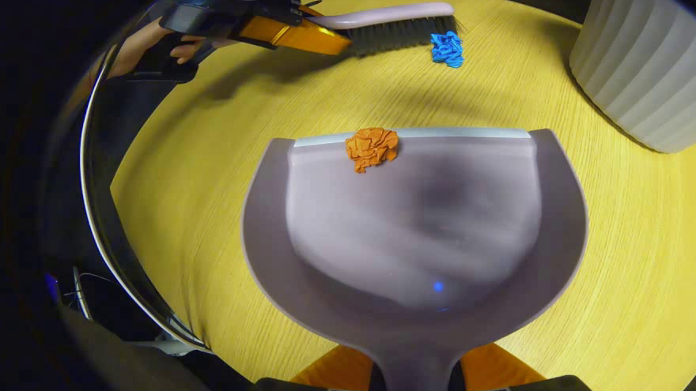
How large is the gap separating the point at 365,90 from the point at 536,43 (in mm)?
251

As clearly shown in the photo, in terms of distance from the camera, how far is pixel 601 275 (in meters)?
0.118

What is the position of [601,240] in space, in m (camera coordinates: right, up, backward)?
(0.207, -0.038, -0.128)

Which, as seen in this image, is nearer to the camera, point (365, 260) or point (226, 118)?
point (365, 260)

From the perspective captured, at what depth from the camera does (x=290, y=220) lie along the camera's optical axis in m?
0.193

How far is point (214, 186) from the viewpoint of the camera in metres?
0.252

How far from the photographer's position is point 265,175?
0.182 metres

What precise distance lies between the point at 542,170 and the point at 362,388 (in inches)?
7.54

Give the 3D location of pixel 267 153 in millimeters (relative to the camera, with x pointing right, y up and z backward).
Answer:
(-63, 37, -188)

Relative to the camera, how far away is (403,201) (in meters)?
0.175

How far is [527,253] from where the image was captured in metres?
0.134

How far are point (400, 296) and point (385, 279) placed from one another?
17 mm

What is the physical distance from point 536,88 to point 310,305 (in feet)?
0.991

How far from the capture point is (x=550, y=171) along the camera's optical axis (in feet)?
0.442

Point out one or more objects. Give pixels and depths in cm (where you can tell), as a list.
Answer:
- orange scrap [372, 147]: 18.2 cm
- blue scrap [448, 48]
- bin [656, 77]

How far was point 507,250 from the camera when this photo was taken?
14.2cm

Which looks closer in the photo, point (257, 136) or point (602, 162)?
point (602, 162)

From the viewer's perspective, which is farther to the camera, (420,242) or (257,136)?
(257,136)
